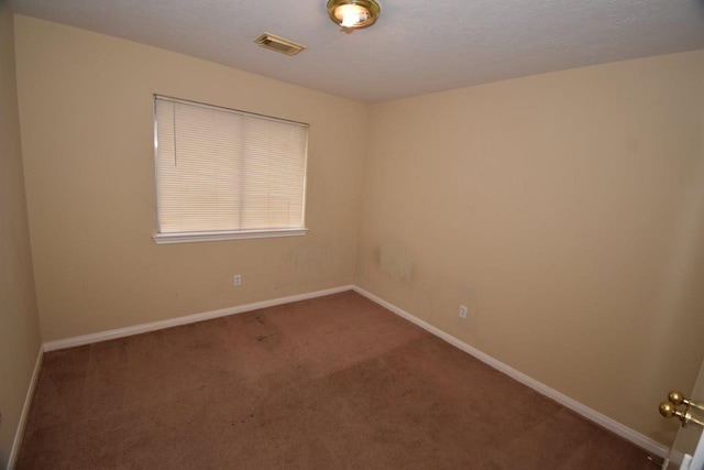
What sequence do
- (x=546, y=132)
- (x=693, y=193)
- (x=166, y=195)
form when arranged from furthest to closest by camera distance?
(x=166, y=195) > (x=546, y=132) > (x=693, y=193)

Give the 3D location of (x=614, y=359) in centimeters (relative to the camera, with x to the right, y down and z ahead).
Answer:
(177, 84, 207)

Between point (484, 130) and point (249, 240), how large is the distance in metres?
2.53

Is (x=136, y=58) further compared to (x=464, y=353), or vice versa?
(x=464, y=353)

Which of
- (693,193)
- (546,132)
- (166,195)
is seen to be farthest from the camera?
(166,195)

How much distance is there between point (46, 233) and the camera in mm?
2301

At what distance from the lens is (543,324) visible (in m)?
2.39

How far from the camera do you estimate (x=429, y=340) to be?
3082mm

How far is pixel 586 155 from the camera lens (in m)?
2.12

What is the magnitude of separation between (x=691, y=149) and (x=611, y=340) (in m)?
1.26

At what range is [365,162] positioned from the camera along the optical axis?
13.0 ft

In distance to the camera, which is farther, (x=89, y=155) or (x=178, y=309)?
(x=178, y=309)

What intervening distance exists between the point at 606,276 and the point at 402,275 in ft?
6.24

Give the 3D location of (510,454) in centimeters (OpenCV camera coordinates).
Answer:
(95, 131, 184)

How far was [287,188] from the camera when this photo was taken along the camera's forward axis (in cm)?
347

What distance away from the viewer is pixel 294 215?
3592mm

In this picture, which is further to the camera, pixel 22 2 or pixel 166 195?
pixel 166 195

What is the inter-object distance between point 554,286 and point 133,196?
3.45 metres

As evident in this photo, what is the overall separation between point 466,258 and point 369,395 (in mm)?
1496

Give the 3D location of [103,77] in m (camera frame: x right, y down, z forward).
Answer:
(-1.88, -1.19, 2.33)

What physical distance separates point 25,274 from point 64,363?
748mm

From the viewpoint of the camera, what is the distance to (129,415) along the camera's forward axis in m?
1.91

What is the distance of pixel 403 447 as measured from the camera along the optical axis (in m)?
1.83
